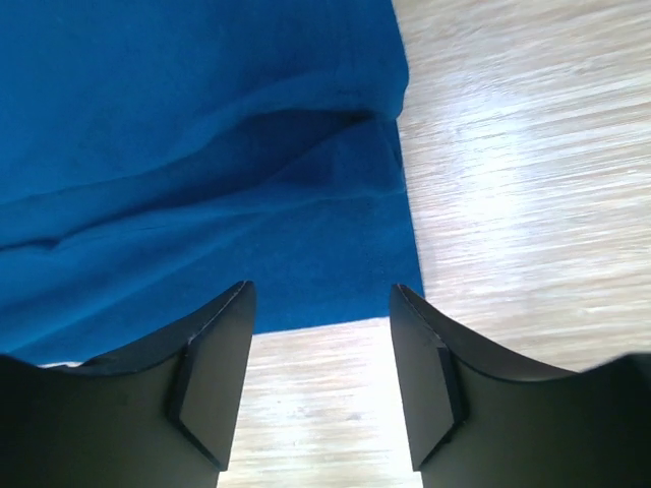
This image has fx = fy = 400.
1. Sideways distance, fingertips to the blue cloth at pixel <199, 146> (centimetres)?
Left: 5.5 cm
